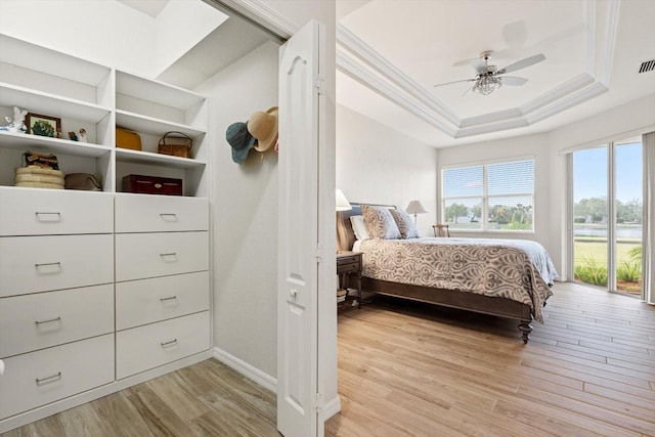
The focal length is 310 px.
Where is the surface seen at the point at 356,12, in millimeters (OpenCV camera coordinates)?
(256, -1803, 2686)

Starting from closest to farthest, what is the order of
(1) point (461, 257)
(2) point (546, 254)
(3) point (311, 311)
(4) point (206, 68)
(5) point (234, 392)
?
(3) point (311, 311)
(5) point (234, 392)
(4) point (206, 68)
(1) point (461, 257)
(2) point (546, 254)

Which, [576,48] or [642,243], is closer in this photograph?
[576,48]

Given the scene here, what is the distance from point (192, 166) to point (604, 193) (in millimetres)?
5787

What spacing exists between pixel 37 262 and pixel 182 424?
1.21 meters

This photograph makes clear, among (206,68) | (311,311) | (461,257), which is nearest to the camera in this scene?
(311,311)

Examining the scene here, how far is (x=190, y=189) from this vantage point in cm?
268

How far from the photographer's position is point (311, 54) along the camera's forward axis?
1.43 meters

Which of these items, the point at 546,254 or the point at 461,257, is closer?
the point at 461,257

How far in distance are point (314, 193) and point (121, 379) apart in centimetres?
181

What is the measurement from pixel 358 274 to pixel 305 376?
237 cm

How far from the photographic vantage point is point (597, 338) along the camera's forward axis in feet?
9.11

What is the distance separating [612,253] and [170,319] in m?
5.82

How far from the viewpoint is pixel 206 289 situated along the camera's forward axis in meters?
2.43

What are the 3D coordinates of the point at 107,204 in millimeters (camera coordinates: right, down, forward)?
(-1410, -92, 1969)

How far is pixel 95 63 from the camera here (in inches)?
77.7

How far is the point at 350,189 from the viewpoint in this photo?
4.39 metres

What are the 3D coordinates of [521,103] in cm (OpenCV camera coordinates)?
(306, -181, 483)

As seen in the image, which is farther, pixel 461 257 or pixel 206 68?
pixel 461 257

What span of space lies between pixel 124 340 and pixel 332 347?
54.6 inches

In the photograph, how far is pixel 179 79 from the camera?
262cm

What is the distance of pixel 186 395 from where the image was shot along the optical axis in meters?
1.92

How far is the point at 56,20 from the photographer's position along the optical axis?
2182 mm
